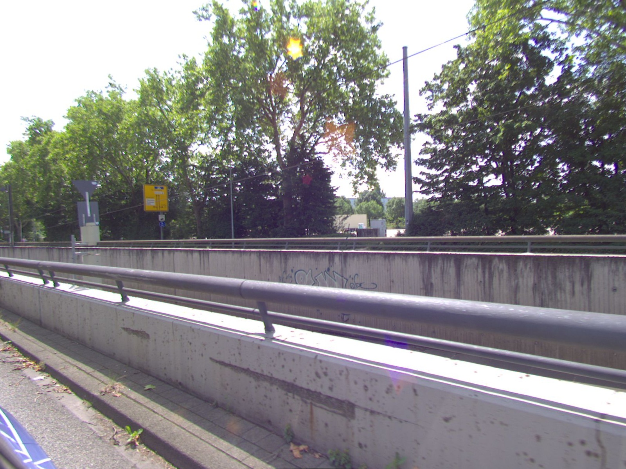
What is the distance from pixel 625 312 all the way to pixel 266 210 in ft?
84.3

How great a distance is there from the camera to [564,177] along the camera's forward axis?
18987 millimetres

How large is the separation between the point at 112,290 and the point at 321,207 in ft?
48.5

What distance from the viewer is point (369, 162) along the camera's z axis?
2992 cm

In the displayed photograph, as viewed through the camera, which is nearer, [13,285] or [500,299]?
[13,285]

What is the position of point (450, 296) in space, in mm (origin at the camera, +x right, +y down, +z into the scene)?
(3474, 1532, 9815)

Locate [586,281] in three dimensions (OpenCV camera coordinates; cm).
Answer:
(560, 93, 790)

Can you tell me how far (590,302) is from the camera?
784 centimetres

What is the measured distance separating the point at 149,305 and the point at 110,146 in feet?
89.0

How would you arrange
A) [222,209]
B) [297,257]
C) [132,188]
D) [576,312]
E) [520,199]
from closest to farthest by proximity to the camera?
[576,312] → [297,257] → [520,199] → [222,209] → [132,188]

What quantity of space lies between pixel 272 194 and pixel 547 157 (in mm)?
20324

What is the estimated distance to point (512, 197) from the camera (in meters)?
19.3

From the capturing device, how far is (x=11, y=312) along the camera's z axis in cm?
730

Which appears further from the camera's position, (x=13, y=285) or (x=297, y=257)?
(x=297, y=257)

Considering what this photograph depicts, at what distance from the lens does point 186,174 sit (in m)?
34.6

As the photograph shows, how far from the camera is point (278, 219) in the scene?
101ft

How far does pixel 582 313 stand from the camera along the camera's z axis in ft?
26.0

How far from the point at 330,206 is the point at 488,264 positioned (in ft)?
66.2

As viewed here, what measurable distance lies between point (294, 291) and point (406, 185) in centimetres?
1214

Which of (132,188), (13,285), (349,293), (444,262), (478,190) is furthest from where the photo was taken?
(132,188)

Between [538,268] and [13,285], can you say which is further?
[538,268]

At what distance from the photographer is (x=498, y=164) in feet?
66.2

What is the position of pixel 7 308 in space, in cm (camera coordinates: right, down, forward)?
(-590, 140, 767)
